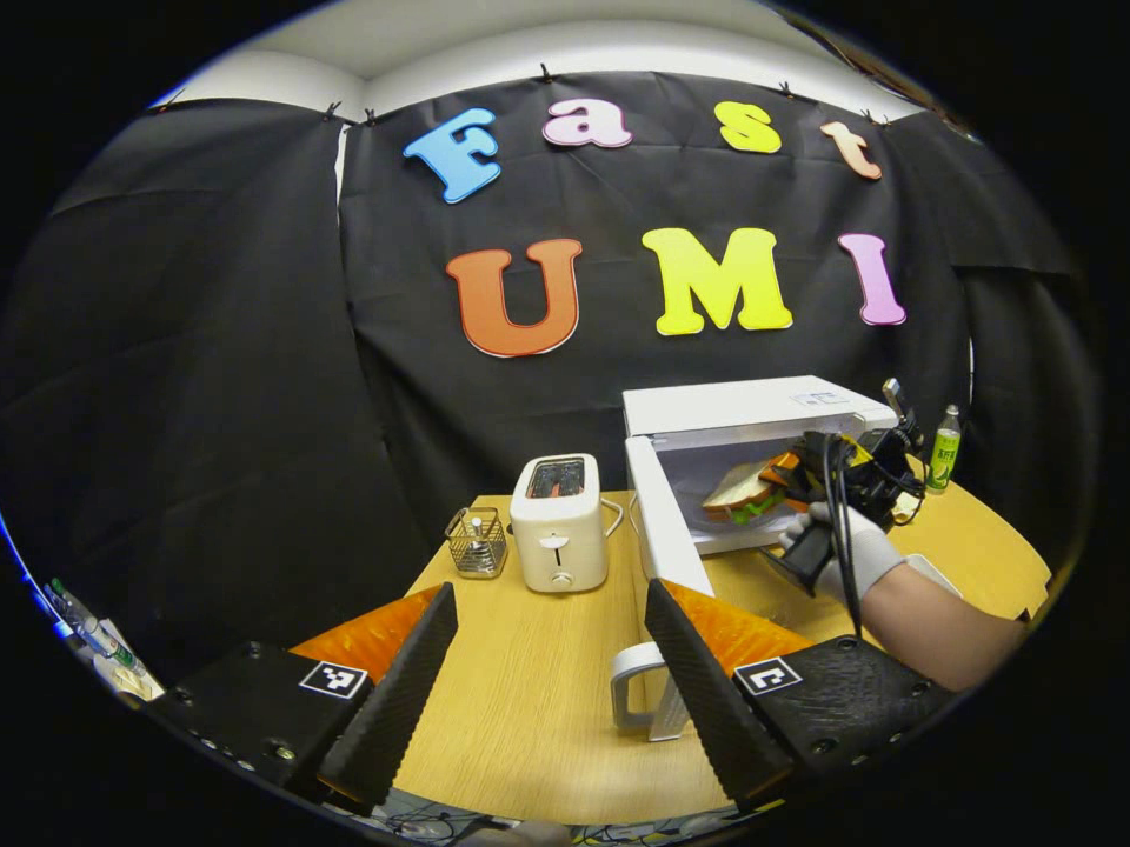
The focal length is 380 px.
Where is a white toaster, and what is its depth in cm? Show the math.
Location: (553, 504)
Edges: (512, 528), (601, 519)
Apparent size = sqrt((601 - 512)^2 + (528 - 519)^2) = 89 px
True size: about 11.6 cm
Depth = focal length * true size / apparent size = 380 * 11.6 / 89 = 49.5 cm
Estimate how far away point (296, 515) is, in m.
0.615
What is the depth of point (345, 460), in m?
0.739
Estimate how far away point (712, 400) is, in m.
0.561
